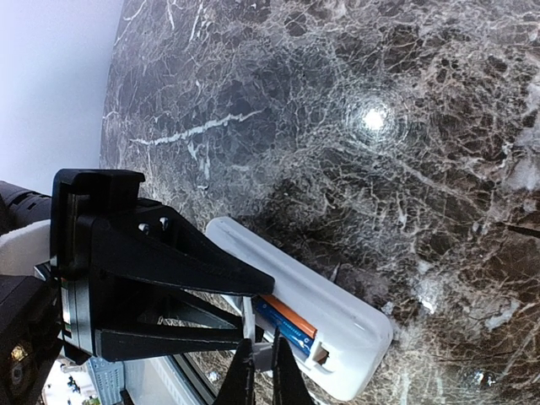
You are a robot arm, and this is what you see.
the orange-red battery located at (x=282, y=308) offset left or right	Right by 9mm.
